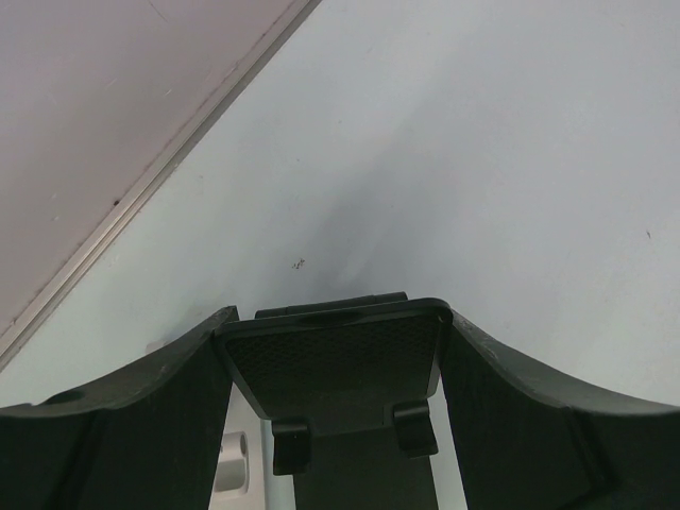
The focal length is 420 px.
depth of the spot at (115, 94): 25.1cm.
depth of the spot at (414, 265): 23.8cm.
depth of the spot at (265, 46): 29.2cm.
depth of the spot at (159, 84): 27.4cm.
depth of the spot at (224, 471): 18.9cm.
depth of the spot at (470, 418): 10.8cm.
